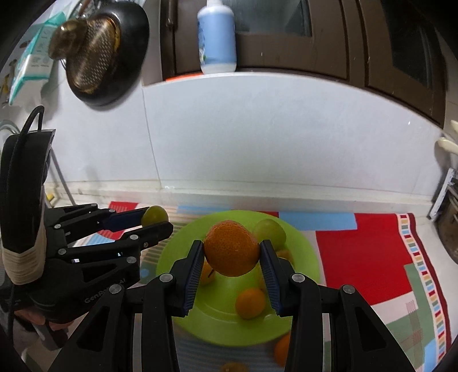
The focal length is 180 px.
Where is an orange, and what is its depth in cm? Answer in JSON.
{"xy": [231, 249], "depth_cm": 10.0}
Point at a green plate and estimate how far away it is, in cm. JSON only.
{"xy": [213, 320], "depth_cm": 16.2}
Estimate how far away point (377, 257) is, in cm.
21.0
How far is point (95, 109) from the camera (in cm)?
25.2
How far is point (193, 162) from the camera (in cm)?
30.3
